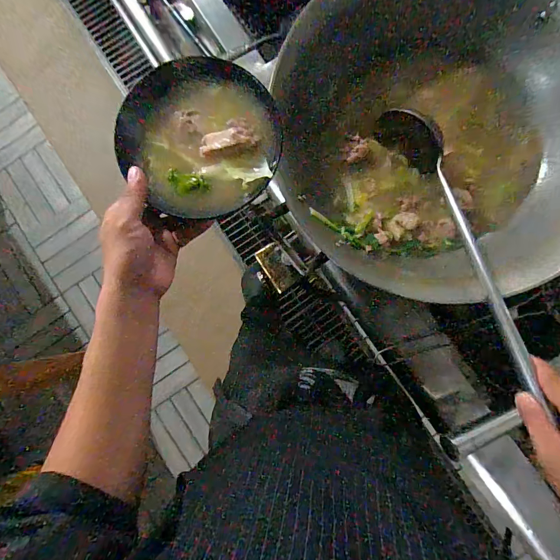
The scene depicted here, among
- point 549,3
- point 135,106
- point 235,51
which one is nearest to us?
point 135,106

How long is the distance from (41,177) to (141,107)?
288 millimetres

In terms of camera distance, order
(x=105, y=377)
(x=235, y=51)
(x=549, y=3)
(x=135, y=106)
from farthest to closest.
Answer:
(x=235, y=51)
(x=549, y=3)
(x=135, y=106)
(x=105, y=377)

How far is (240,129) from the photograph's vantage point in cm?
34.9

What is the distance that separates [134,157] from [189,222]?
87 mm

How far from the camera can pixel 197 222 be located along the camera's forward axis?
15.12 inches

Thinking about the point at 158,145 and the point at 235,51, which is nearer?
the point at 158,145

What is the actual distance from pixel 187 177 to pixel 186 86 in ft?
0.320

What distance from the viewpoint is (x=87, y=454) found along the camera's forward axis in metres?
0.298

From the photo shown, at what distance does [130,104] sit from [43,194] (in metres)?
0.287

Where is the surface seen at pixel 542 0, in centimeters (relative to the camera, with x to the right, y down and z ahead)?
(36.9, -39.2, 48.4)

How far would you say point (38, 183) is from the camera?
1.753 ft

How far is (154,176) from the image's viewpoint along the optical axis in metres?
0.375

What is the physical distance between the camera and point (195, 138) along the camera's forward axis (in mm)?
367

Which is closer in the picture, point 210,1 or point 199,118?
point 199,118

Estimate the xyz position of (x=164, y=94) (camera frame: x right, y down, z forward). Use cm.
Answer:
(-12.2, -19.7, 36.6)

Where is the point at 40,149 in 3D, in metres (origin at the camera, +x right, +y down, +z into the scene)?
(-0.383, -0.208, 0.551)

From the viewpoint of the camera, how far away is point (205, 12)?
25.40 inches

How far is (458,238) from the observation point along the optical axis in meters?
0.462

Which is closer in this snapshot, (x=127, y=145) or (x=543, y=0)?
(x=127, y=145)

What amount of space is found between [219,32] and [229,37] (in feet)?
0.069

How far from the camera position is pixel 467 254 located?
45.1cm

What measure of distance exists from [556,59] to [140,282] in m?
0.645
